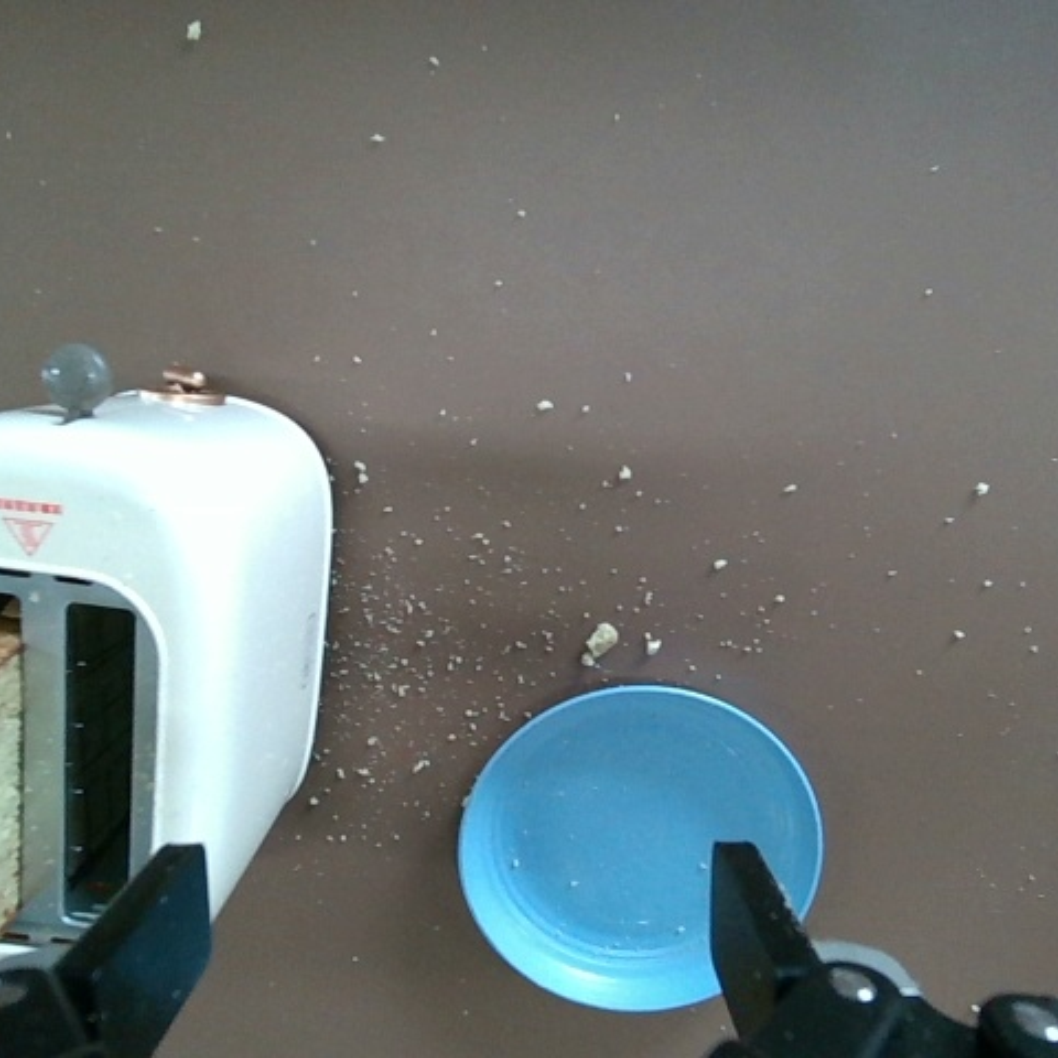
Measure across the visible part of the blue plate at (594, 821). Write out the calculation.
True size ≈ 19.5 cm
Edges: (509, 962), (763, 727)
Apparent size = √((763 − 509)² + (962 − 727)²) = 346 px
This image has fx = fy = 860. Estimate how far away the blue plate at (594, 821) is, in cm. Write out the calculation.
Depth = focal length × true size / apparent size = 860 × 19.5 / 346 = 48.5 cm
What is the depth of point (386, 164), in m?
0.412
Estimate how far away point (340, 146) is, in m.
0.411
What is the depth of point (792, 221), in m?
0.414
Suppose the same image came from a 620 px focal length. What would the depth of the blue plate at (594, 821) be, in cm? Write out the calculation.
Depth = focal length × true size / apparent size = 620 × 19.5 / 346 = 34.9 cm
